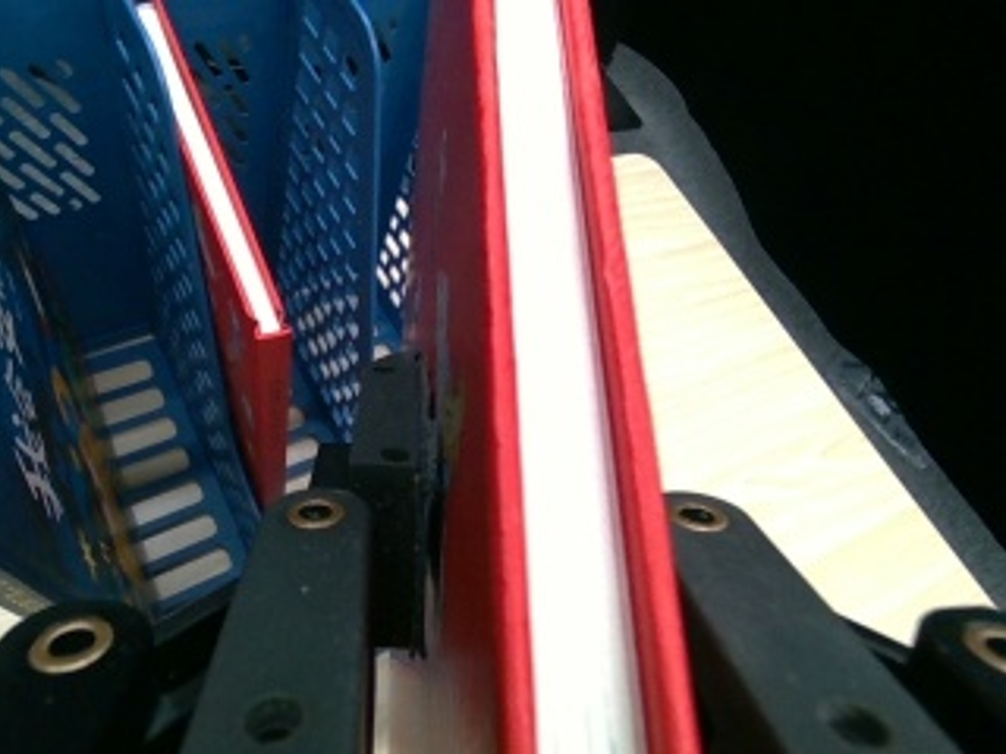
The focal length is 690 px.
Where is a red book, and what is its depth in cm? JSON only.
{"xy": [253, 328], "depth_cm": 21.4}
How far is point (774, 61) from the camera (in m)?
1.350
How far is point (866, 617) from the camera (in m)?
0.492
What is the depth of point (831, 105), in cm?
123.6
